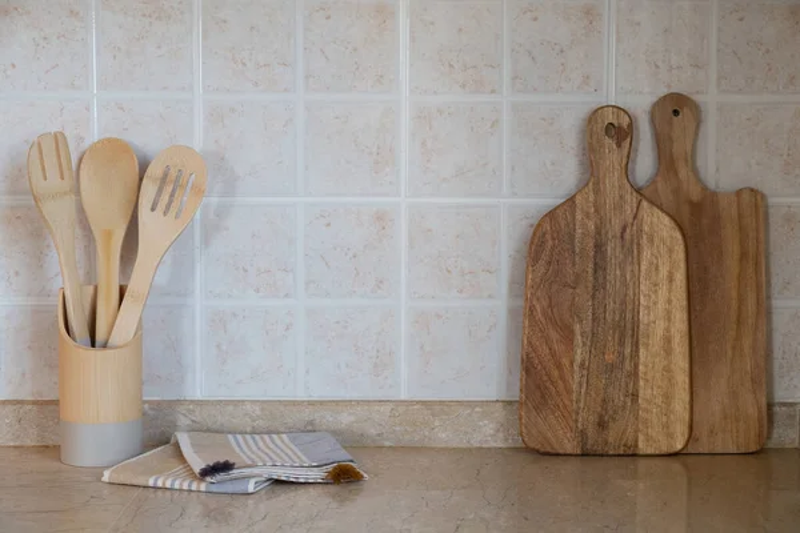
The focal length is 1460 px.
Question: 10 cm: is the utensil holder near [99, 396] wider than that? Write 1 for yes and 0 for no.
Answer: 0

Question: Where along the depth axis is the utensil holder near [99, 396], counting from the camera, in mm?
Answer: It's 1362 mm away.

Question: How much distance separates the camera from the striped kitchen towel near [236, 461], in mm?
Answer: Depth: 1341 mm.

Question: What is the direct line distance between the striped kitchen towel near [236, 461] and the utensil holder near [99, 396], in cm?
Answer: Somewhere around 14.4 cm.

